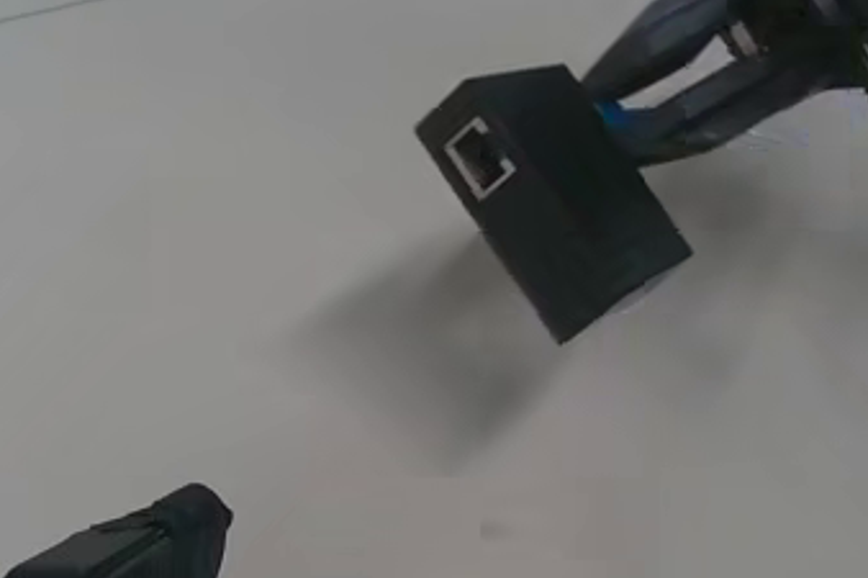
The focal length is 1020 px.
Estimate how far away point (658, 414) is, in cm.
28.7
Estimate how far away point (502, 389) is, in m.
0.274
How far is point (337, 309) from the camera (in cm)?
27.4
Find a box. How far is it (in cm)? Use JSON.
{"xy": [553, 204], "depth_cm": 21.9}
